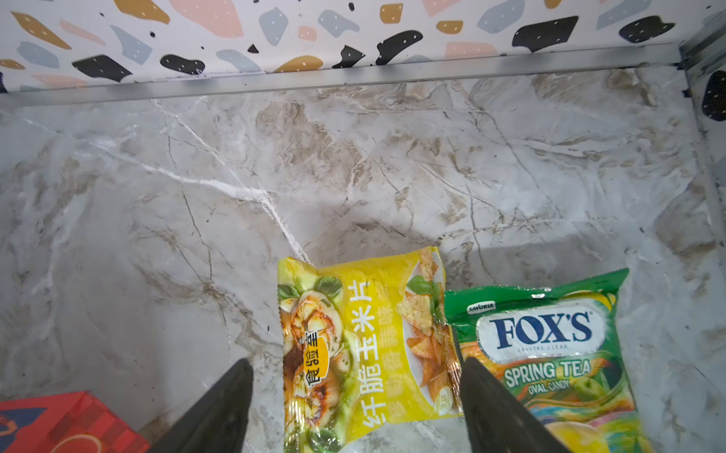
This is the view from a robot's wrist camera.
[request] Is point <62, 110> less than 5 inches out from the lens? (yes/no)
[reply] no
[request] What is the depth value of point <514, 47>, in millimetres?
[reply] 283 millimetres
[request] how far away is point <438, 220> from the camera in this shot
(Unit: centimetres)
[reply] 24.9 centimetres
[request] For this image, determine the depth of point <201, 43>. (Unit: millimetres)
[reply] 274 millimetres
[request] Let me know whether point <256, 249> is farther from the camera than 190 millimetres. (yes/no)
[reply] yes
